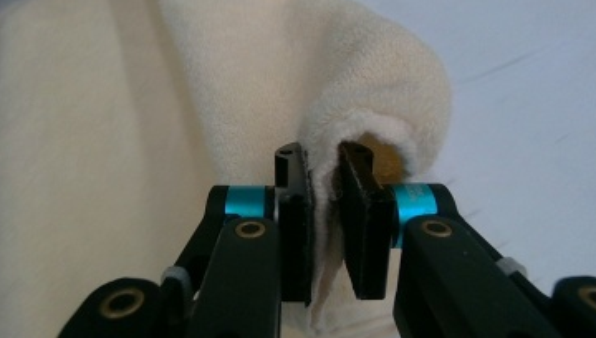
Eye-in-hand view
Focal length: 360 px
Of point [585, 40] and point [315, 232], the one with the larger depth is point [585, 40].
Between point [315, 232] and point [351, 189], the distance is 0.6in.
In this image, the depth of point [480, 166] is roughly 8.0in.
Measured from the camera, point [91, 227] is 7.6in away.
